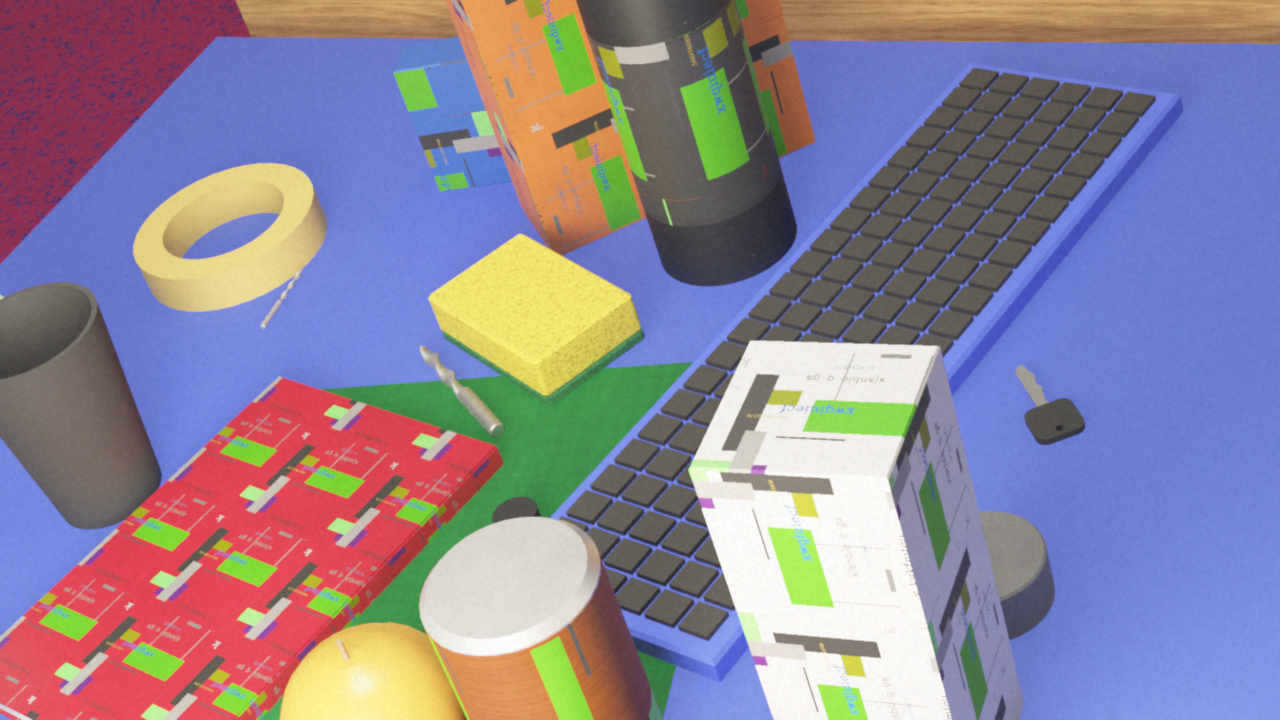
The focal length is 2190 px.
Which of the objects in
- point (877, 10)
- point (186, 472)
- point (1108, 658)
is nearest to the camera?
point (1108, 658)

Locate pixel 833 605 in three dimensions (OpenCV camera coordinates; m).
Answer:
(0.068, 0.087, 0.774)

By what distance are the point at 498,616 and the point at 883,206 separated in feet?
1.291

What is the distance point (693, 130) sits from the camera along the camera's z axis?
109.3 centimetres

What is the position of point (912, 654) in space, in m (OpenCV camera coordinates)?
(0.097, 0.104, 0.777)

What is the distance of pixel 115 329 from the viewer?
1278mm

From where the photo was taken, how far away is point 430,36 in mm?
1514

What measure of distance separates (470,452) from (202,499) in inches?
5.63

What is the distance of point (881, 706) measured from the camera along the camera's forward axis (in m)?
0.803

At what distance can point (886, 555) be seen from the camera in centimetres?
74.7

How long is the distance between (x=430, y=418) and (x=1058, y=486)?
33.5cm

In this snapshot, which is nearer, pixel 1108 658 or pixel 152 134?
pixel 1108 658

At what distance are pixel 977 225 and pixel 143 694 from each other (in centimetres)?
46.6

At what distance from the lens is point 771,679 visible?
81.5 cm

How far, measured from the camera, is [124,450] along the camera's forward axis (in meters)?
1.115

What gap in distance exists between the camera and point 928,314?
1061 mm

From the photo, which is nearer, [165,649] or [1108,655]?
[1108,655]
